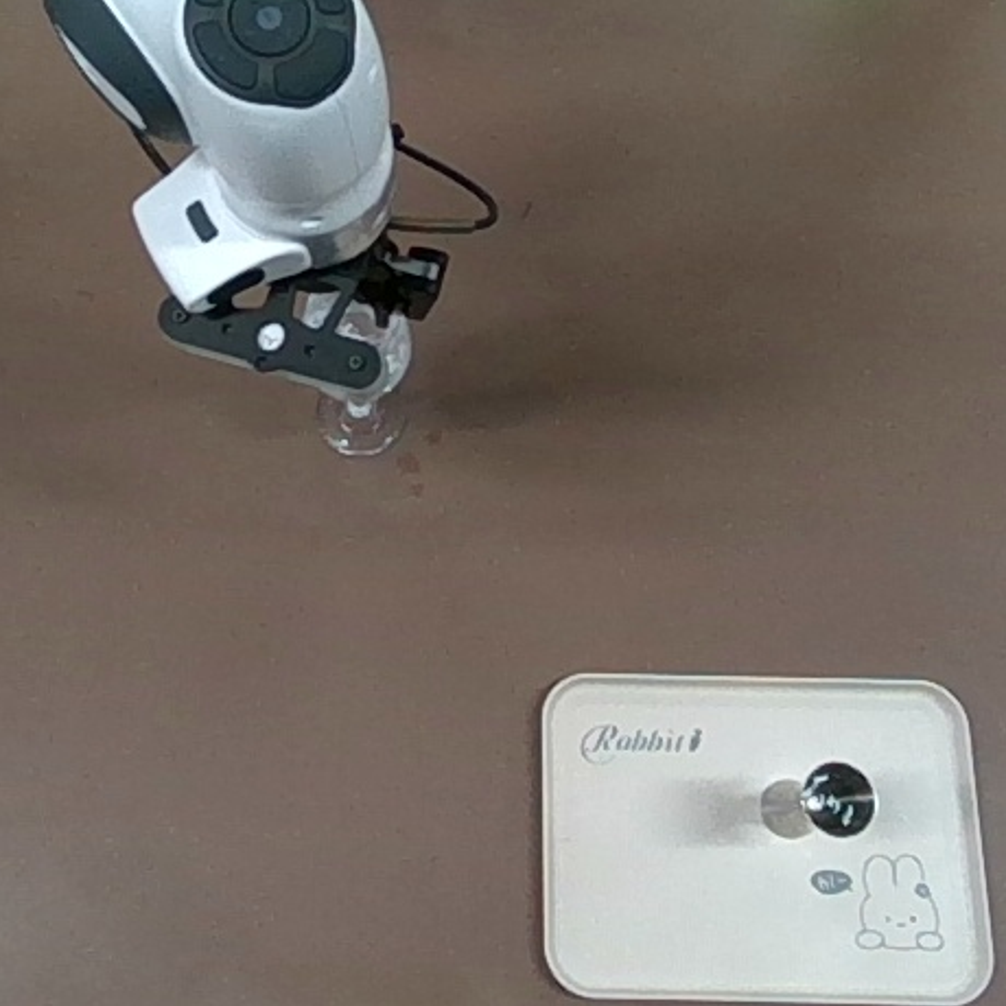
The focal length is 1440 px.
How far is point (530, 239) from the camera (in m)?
1.186
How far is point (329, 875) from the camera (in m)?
1.014
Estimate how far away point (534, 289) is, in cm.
117.3
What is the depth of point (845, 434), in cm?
112.2
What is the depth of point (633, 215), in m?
1.192
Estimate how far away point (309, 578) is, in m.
1.094
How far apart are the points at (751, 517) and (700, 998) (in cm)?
34.6
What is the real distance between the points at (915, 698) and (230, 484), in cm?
53.0
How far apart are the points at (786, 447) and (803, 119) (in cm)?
29.7
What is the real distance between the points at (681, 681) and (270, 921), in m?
0.340
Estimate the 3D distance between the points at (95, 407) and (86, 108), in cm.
27.4
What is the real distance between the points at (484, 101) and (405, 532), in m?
0.388
